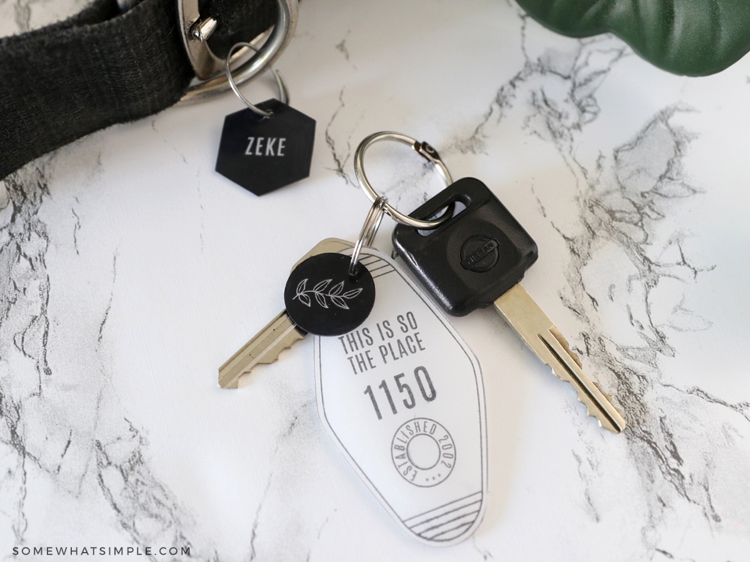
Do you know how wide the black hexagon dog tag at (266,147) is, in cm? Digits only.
3.0
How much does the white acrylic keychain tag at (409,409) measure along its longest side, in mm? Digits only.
77
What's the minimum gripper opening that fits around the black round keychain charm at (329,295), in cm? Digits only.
2.4
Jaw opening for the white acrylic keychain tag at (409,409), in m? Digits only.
0.040
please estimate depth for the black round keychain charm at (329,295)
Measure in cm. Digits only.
24.0
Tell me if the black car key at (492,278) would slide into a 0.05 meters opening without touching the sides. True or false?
true
